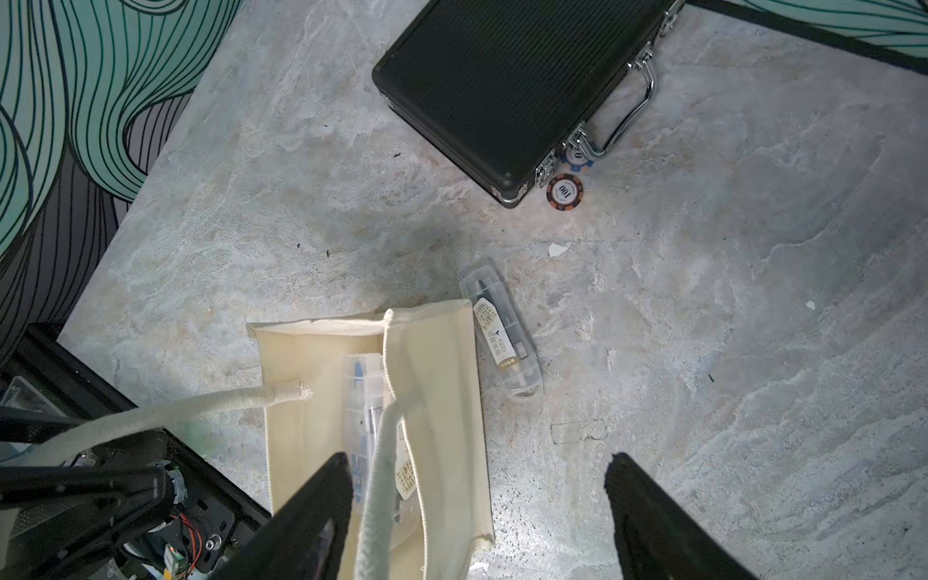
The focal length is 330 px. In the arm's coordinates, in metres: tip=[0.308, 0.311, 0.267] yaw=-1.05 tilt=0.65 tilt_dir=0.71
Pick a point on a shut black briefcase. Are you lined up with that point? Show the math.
Shut black briefcase: pixel (513, 85)
Spot straight below the gripper: (506, 384)
Offset right in the image ~ 0.013 m
Offset up in the image ~ 0.278 m
Image right, in the arm's axes = (cos(yaw), sin(yaw)) = (cos(-1.05), sin(-1.05)) = (0.498, -0.867)
Image up, in the arm's axes = (-sin(yaw), cos(yaw)) = (0.867, 0.498)
Move = offset right * image right + offset up * image up = 0.013 * (0.498, -0.867) + 0.278 * (0.867, 0.498) = (0.248, 0.127) m
Target = tip + move = (0.308, 0.311) + (0.248, 0.127) = (0.556, 0.438) m
Distance to move = sqrt(0.248**2 + 0.127**2) = 0.279 m
Lined up (within 0.02 m)? 0.279 >= 0.02, so no
